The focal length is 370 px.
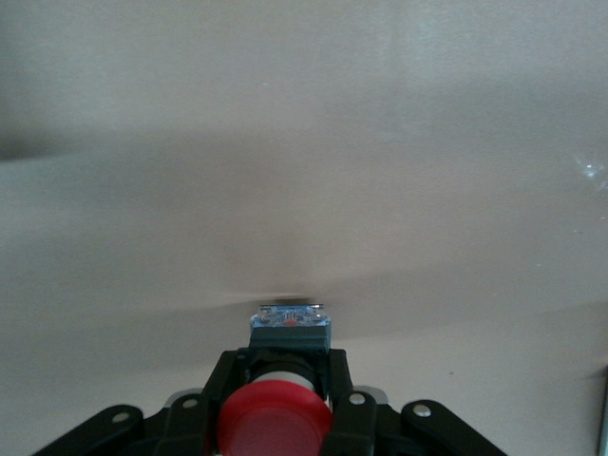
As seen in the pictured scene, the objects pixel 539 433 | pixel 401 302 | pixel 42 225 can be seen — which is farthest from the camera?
pixel 539 433

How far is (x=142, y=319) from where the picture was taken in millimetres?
191

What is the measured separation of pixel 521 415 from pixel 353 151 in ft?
0.69

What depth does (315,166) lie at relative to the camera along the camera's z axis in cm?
17.3

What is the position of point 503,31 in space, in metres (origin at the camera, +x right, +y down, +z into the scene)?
(0.086, -0.088, 0.161)

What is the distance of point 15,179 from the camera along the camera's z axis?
0.531ft

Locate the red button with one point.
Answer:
(275, 418)

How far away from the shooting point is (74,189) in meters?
0.17

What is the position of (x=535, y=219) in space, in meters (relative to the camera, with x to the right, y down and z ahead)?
(0.121, -0.006, 0.193)

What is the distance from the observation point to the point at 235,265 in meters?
0.19

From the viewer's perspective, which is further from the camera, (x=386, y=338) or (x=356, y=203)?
(x=386, y=338)

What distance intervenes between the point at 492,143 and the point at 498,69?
0.03 meters

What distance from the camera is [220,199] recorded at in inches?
6.85

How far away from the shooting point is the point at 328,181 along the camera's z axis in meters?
0.18

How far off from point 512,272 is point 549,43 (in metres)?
0.11

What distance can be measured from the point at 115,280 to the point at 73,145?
6.6 cm

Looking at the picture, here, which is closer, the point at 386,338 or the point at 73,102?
the point at 73,102

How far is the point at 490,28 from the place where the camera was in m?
0.16
